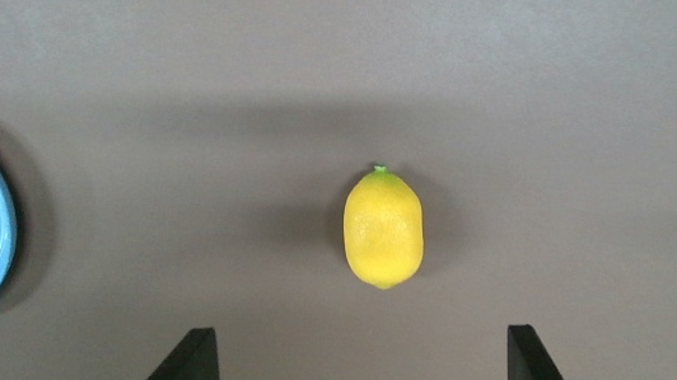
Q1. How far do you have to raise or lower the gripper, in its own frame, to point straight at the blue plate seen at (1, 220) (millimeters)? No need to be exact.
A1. It's 23 mm down.

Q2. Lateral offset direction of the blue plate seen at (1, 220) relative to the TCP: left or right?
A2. Left!

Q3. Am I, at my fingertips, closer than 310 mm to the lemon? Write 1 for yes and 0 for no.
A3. 1

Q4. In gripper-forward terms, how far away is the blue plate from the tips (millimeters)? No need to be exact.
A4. About 237 mm, forward only.

